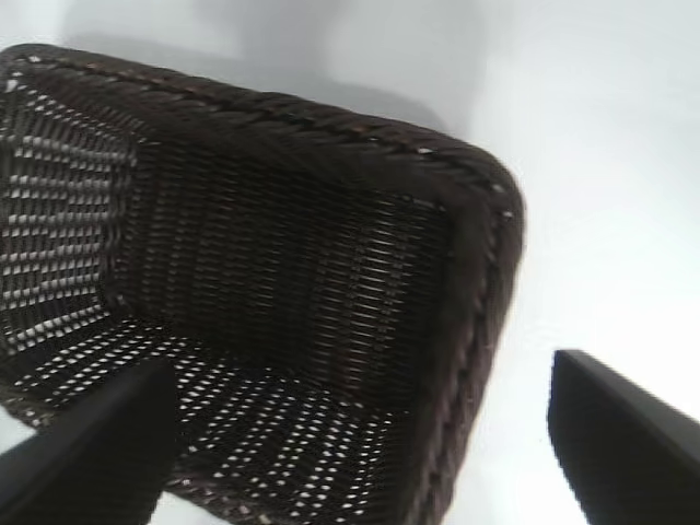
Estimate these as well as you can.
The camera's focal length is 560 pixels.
Query: Now determine: pixel (640, 305) or pixel (71, 137), which is farther from the camera?
Result: pixel (71, 137)
Query: I'd like the distance from the camera to pixel (18, 254). I need it in m.
Result: 0.35 m
Query: Distance of pixel (77, 269) from the lens? I need it in m.
Result: 0.39 m
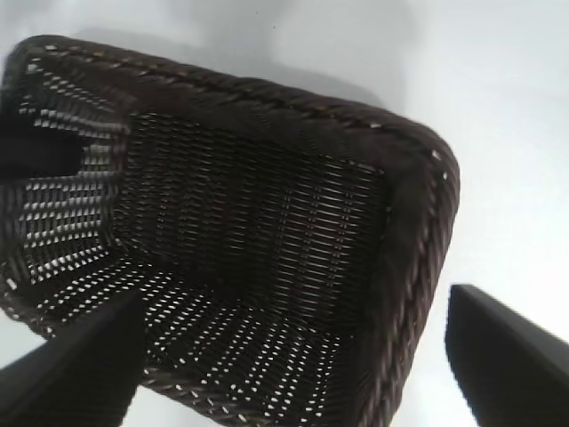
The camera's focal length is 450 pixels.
Query: Now determine: pixel (436, 170) or pixel (376, 82), which is farther from the camera?
Result: pixel (376, 82)
Query: I'd like the distance from the camera to pixel (339, 199). I need it in m.
Result: 0.35 m
Query: Distance of pixel (259, 254) from the lens? I need it in m.
Result: 0.37 m
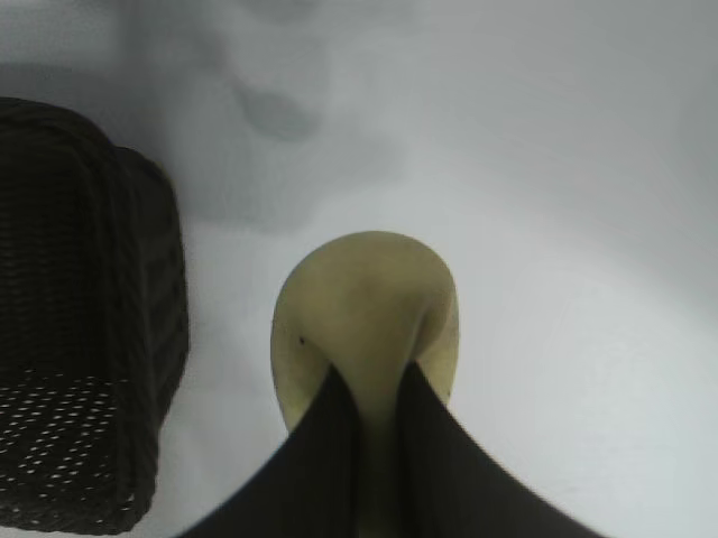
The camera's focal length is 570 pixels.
Query: I'd like the distance from the camera to pixel (540, 251). I need it in m.
Result: 0.30 m
Query: Distance of pixel (319, 160) from the lens? I need it in m.
Result: 0.32 m
